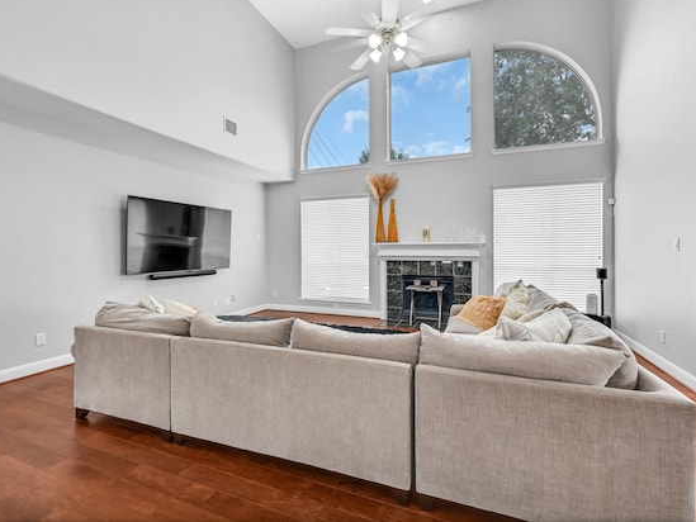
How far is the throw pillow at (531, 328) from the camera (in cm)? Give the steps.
Edge pixels: (497, 322), (571, 326)
True size ≈ 36.7 cm
Size in the image = sqrt((571 - 497)^2 + (326 - 322)^2) = 74 px
Focal length ≈ 370 px
Distance = focal length * true size / size in the image = 370 * 36.7 / 74 = 183.5 cm
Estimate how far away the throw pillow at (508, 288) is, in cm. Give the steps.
Edge pixels: (495, 296), (521, 279)
True size ≈ 33.9 cm
Size in the image = sqrt((521 - 495)^2 + (296 - 279)^2) = 31 px
Distance = focal length * true size / size in the image = 370 * 33.9 / 31 = 404.6 cm
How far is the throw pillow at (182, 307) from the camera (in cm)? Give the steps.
Edge pixels: (162, 305), (197, 311)
True size ≈ 27.4 cm
Size in the image = sqrt((197 - 162)^2 + (311 - 305)^2) = 36 px
Distance = focal length * true size / size in the image = 370 * 27.4 / 36 = 281.6 cm
